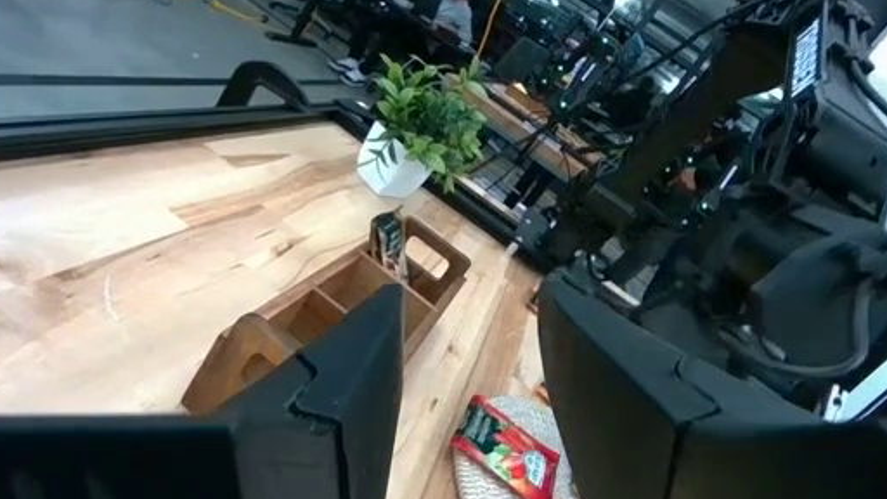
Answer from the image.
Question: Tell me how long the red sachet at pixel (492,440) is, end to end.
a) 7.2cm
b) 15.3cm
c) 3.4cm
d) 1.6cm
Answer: a)

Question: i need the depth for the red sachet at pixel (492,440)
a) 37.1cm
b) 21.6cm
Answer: a)

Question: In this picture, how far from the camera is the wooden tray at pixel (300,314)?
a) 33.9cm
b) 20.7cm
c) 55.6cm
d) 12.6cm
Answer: a)

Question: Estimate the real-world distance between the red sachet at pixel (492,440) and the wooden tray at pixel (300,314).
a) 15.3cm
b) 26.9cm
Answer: a)

